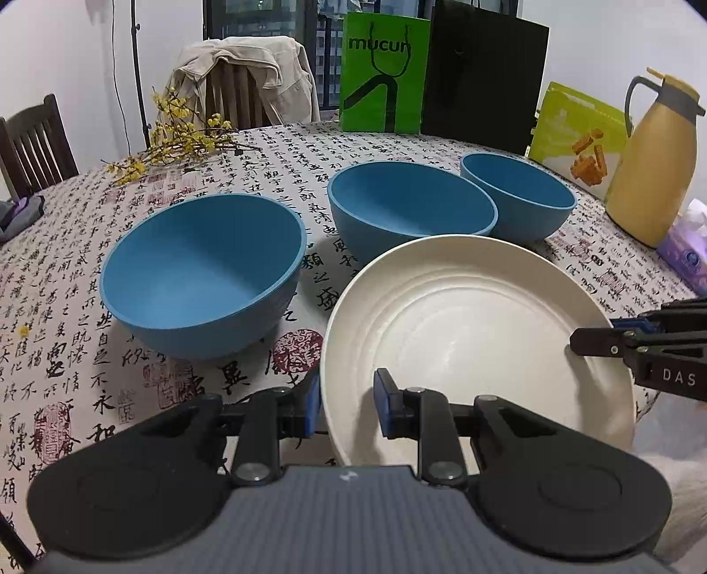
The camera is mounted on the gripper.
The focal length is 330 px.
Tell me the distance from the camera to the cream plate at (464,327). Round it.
It's about 0.20 metres away.

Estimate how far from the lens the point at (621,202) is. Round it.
Close to 0.44 metres.

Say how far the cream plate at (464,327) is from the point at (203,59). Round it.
It comes to 1.32 metres.

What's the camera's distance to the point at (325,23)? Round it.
Somewhere near 2.81 metres.

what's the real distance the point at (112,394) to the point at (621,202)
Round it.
I get 0.76 metres.

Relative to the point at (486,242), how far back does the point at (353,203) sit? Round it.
Close to 0.11 metres.

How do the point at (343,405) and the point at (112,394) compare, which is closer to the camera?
The point at (343,405) is the nearer one.

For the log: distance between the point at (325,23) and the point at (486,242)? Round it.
It comes to 4.01 metres.

